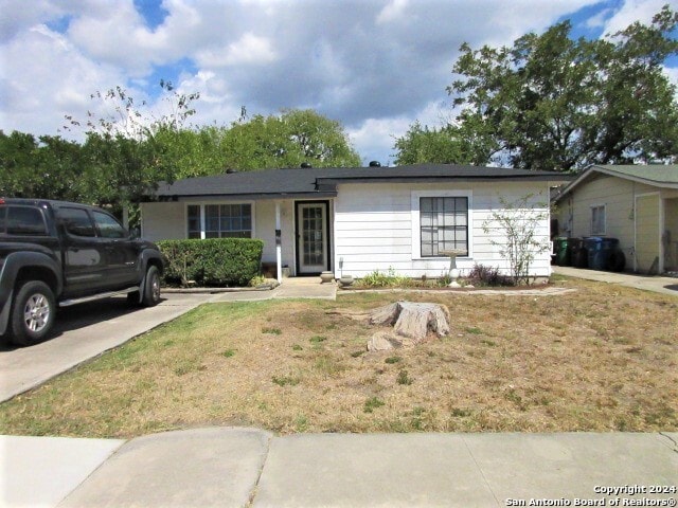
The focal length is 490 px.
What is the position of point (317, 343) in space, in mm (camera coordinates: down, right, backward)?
(1210, -294, -6559)

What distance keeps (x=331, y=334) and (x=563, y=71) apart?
29971 mm

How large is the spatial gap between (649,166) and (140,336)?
1956 cm

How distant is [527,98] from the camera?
1262 inches

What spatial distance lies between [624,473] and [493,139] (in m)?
31.0

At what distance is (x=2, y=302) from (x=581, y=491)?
6692 mm

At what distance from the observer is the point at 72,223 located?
7789 mm

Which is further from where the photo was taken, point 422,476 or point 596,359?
point 596,359

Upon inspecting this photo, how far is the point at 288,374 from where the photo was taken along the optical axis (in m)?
5.34

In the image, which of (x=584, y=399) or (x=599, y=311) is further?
(x=599, y=311)

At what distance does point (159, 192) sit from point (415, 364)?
10.7 m

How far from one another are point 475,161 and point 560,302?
23351 millimetres

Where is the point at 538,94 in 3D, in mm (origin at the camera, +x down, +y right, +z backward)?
(-10434, 13069, -31750)

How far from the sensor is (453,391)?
16.0 feet

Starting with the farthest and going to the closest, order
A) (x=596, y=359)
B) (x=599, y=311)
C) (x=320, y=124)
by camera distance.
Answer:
(x=320, y=124) → (x=599, y=311) → (x=596, y=359)

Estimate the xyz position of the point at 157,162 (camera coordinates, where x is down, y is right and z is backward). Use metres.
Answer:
(-2.52, -5.01, -13.37)

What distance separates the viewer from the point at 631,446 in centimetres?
376

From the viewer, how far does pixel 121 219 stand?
53.0 feet

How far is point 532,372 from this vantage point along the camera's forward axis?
543 centimetres

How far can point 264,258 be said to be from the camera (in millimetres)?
14672

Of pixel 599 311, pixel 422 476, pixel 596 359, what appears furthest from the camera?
pixel 599 311

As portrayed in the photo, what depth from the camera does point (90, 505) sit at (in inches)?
121

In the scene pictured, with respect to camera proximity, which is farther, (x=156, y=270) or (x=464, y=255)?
(x=464, y=255)
